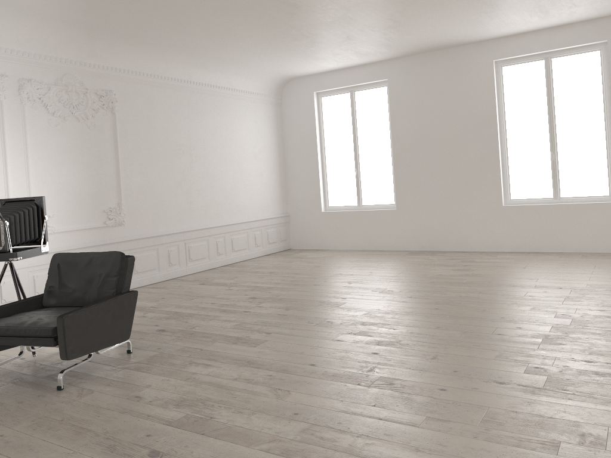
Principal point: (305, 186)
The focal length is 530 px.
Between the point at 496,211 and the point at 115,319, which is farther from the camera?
the point at 496,211

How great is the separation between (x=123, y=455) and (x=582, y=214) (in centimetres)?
819

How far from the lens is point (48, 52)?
23.9 feet

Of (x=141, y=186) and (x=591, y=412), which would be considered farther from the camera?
(x=141, y=186)

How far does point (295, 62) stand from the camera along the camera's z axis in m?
10.2

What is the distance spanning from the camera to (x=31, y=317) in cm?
431

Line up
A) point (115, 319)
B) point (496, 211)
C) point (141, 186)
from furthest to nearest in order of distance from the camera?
point (496, 211) → point (141, 186) → point (115, 319)

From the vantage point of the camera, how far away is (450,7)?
7466mm

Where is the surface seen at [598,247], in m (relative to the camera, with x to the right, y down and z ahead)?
(4.83, 1.00, 8.71)

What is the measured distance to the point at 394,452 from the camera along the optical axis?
283cm

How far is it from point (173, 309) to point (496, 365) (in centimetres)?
407

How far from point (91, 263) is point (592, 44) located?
835cm

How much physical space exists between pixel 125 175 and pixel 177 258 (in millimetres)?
1754

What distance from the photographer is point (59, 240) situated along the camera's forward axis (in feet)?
23.9

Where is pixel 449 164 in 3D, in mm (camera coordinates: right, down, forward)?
(2717, -416, 9988)

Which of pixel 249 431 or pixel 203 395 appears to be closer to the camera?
pixel 249 431

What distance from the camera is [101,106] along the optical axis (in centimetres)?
795

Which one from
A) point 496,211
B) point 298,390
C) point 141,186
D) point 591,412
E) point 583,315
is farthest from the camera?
point 496,211

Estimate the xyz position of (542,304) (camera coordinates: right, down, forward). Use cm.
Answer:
(255, 126, 566)

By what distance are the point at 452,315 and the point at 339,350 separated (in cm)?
152

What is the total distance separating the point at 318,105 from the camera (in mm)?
11649

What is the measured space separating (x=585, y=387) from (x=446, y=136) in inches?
273

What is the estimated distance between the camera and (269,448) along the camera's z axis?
2.96 m
